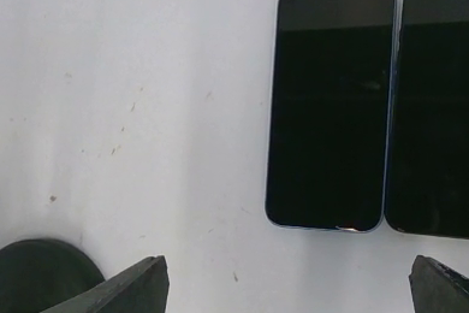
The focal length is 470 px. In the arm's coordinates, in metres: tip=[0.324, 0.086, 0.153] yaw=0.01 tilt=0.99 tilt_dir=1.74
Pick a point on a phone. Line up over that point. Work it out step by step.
Phone: pixel (330, 108)
Where the gripper would land: (343, 261)
Gap right in the image ≈ -0.005 m
Gap up in the image ≈ 0.089 m
Image right, in the arm's axes = (cos(yaw), sin(yaw)) = (cos(0.01), sin(0.01)) = (1.000, 0.010)
Image up, in the arm's axes = (-sin(yaw), cos(yaw)) = (-0.010, 1.000)
Move = gap right · image right + gap up · image up = -0.005 · (1.000, 0.010) + 0.089 · (-0.010, 1.000) = (-0.006, 0.089) m
New position = tip + move = (0.324, 0.086) + (-0.006, 0.089) = (0.318, 0.175) m
Length of the move = √((-0.006)² + 0.089²) = 0.089 m
Lined up already (within 0.02 m)? 0.089 ≥ 0.02, so no
